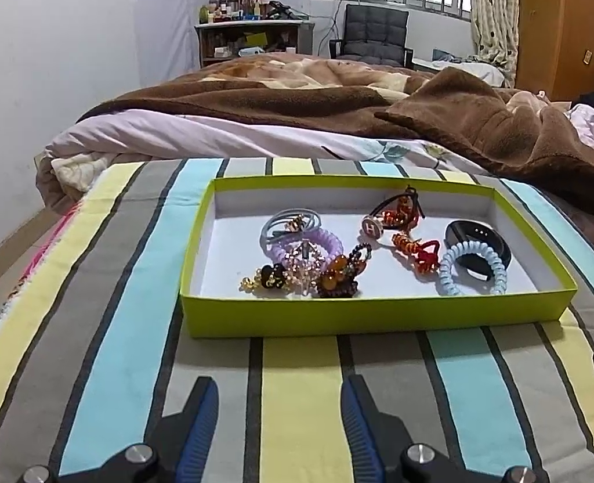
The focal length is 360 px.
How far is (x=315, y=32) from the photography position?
2379mm

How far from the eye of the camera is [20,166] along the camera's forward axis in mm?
1034

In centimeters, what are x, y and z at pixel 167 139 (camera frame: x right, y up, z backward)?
(-22.5, 18.8, -59.0)

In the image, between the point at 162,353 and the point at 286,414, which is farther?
the point at 162,353

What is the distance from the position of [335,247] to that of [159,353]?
0.146 metres

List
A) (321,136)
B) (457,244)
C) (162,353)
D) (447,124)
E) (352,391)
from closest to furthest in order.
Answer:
(352,391)
(162,353)
(457,244)
(321,136)
(447,124)

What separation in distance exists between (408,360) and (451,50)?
2.746 m

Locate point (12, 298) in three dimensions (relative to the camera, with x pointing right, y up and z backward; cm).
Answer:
(-22.2, -3.6, -21.2)

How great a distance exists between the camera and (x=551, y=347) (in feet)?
0.663

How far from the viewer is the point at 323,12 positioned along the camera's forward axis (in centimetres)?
229.2

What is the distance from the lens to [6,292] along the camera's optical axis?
921 mm

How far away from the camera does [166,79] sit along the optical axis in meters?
1.927

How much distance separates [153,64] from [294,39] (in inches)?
39.74

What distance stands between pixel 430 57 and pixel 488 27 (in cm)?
53.0

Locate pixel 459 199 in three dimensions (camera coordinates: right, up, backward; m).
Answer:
(0.162, 0.046, -0.330)

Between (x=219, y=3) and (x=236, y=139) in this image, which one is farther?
(x=219, y=3)

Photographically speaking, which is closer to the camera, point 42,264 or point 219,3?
point 42,264

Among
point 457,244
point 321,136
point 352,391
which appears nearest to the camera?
point 352,391

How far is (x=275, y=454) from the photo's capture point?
146 mm

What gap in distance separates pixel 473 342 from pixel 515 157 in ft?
1.715

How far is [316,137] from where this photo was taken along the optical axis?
1.926 ft

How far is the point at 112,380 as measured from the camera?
0.564 ft

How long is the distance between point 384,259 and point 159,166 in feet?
0.940
